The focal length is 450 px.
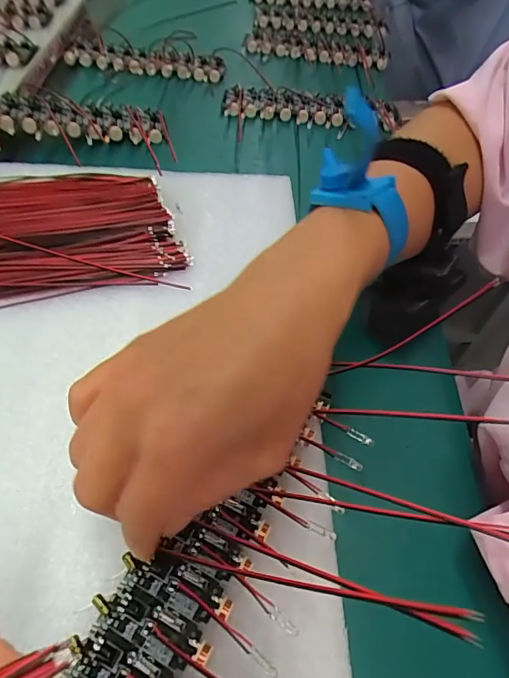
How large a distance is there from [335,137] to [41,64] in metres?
0.280

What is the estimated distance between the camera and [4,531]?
0.606 ft

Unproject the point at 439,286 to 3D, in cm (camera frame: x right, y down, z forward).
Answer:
(9.8, -2.8, 23.9)

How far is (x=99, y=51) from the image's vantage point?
1.471 ft

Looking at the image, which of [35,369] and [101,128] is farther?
[101,128]

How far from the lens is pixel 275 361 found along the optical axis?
0.471 ft

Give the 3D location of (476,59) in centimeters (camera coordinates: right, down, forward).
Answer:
(49.8, -62.7, 101.1)

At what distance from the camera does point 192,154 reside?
1.239ft

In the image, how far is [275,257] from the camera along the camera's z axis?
0.177 meters

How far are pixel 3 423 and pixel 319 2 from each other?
2.204ft

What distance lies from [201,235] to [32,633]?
225 mm

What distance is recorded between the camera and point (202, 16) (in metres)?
0.467

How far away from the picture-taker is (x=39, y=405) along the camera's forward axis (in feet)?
0.718

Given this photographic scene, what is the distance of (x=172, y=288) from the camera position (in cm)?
26.6

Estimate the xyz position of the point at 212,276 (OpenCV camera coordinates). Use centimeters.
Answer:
(-2.6, -3.9, 27.8)

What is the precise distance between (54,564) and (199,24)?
1.709 feet

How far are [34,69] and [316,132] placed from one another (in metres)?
0.262

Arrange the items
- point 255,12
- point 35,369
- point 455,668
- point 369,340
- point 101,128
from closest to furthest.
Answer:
point 455,668 → point 35,369 → point 369,340 → point 101,128 → point 255,12

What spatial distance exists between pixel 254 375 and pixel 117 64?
1.403ft

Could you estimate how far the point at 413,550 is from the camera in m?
0.205

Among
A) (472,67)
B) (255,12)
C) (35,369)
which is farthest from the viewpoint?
(472,67)

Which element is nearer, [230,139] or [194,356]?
[194,356]

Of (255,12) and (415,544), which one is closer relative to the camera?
(415,544)
